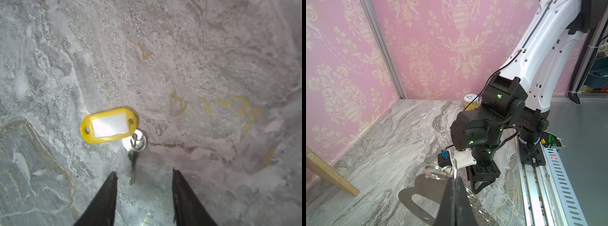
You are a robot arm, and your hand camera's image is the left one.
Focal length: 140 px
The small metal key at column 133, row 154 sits 2 centimetres from the gripper's fingertips.
